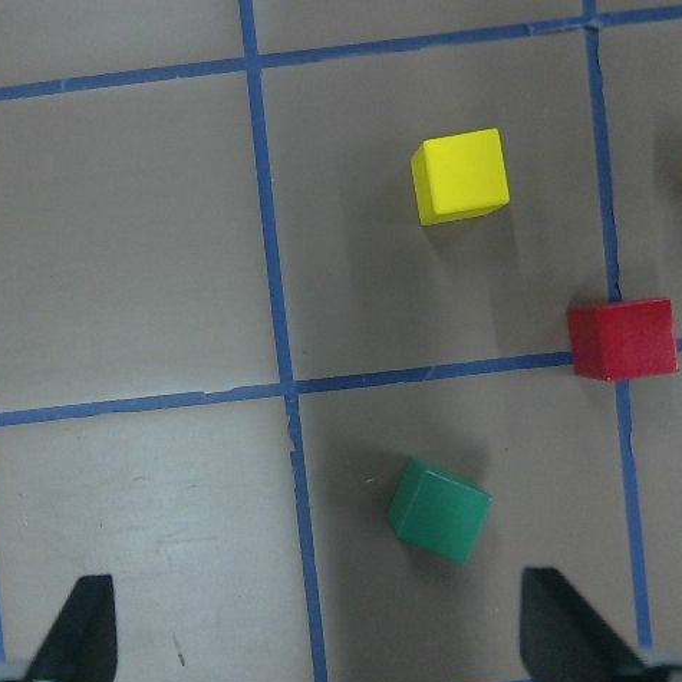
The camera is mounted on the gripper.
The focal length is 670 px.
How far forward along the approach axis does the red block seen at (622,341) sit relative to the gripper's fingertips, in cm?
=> about 27.7cm
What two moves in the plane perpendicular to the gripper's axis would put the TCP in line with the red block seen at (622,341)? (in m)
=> right 0.219m / up 0.031m
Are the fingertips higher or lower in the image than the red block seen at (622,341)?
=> lower
